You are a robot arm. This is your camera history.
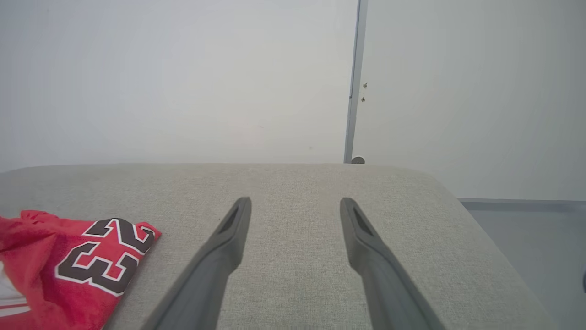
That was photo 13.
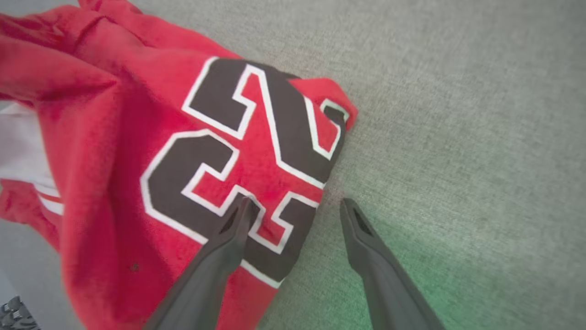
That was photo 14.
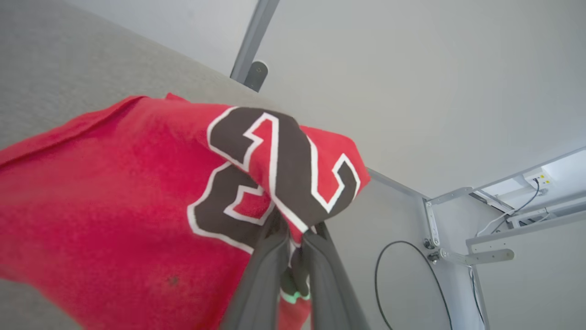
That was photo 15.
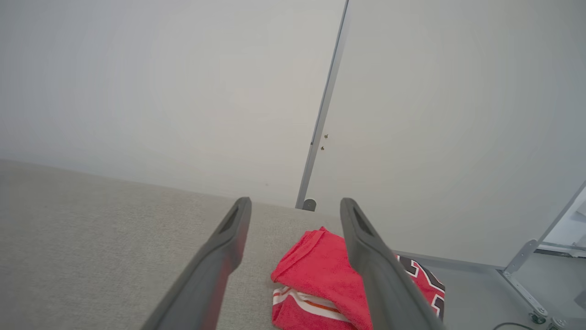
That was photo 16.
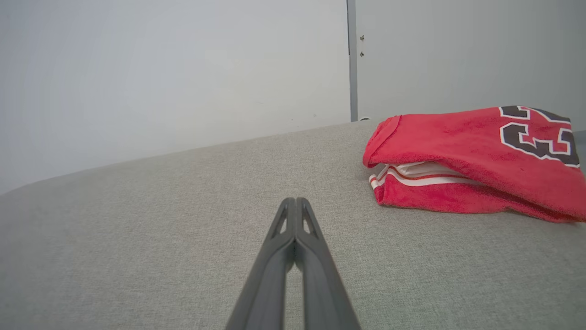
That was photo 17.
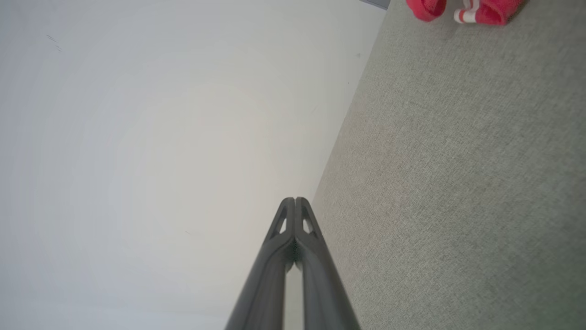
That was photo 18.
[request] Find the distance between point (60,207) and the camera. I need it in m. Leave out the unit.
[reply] 0.541
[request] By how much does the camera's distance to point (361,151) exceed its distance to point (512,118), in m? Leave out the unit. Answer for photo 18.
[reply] 0.162
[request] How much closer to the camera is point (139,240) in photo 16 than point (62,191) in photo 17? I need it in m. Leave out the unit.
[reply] 0.112
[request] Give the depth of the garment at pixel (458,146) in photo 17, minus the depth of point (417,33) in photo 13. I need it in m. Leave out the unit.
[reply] -0.316
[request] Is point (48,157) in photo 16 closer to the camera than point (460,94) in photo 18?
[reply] No
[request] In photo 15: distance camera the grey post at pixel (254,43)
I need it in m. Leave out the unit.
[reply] 0.485
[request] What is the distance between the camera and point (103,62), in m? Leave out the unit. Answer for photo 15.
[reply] 0.243
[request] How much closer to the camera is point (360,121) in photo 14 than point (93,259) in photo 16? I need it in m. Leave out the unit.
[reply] 0.150
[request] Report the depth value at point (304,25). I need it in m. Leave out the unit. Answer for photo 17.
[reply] 0.517
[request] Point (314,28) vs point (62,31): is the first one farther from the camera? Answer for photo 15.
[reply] Yes
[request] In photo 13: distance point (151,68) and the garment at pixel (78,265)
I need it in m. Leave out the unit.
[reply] 0.523
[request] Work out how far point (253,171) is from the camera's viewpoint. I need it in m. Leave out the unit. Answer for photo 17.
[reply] 0.331
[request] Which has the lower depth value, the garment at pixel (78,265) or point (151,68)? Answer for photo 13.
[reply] garment at pixel (78,265)
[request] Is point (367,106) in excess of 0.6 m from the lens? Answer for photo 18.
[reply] No
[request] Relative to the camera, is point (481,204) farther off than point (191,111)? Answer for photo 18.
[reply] No
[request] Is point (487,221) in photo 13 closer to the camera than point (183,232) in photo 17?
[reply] No
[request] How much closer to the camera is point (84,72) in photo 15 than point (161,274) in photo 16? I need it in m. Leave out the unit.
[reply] 0.045
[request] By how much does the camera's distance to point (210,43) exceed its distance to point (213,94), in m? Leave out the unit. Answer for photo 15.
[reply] 0.142
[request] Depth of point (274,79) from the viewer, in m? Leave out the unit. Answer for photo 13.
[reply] 0.581
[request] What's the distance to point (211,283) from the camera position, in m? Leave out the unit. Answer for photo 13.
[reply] 0.068
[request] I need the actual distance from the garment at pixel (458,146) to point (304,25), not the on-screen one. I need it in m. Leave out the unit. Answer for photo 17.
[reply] 0.439
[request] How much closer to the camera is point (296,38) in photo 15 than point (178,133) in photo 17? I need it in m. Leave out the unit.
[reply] 0.155
